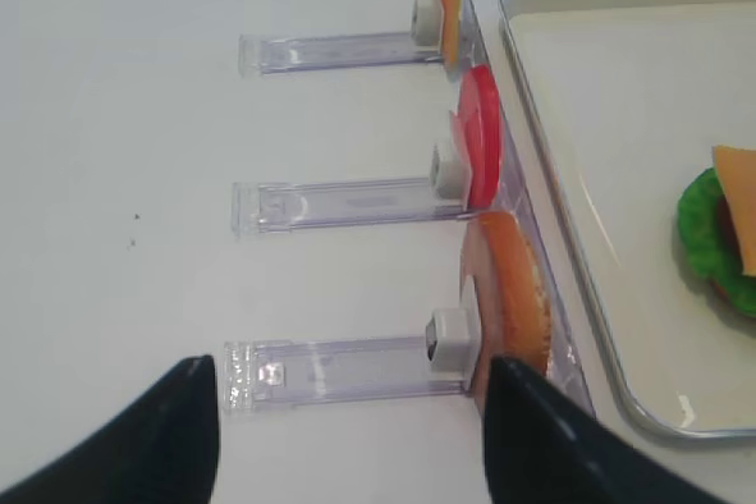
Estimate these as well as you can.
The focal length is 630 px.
gap fingertips the tray at <635, 64> ... 433 mm
measured depth of the cheese ... 345 mm
hand lateral shift for the cheese ... Right 212 mm
